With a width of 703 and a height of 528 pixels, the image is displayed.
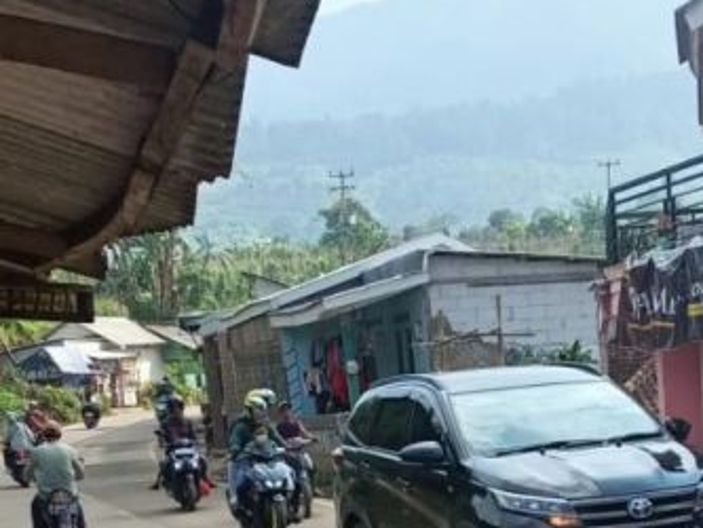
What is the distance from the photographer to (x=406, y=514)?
985cm

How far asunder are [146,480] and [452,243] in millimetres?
8653

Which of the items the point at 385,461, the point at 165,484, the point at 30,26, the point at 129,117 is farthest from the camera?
the point at 165,484

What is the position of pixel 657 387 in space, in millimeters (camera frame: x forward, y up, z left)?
(18867, -1757, -4335)

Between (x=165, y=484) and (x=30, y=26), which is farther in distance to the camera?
(x=165, y=484)

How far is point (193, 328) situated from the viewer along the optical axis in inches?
1750

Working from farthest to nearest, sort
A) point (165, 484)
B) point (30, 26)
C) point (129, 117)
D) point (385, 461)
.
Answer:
1. point (165, 484)
2. point (385, 461)
3. point (129, 117)
4. point (30, 26)

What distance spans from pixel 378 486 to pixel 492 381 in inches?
49.3

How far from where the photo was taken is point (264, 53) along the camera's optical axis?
4.15 metres

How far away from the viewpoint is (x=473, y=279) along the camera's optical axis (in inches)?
935

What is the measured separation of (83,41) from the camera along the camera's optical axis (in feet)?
13.7

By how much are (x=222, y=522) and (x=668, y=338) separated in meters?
7.69

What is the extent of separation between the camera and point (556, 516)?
8.07 meters

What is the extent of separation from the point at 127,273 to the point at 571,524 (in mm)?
63818

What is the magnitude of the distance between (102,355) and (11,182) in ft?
194

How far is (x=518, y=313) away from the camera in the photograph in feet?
78.3

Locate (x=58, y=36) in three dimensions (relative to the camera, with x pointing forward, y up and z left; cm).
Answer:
(415, 67, 86)

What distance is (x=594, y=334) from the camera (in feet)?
78.1

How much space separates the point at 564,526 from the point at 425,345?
1560 cm

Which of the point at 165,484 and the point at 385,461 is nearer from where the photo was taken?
the point at 385,461

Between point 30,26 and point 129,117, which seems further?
point 129,117

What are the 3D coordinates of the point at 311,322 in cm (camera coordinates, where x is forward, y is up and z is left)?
(2938, -125, 83)

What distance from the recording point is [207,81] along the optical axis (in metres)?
4.35
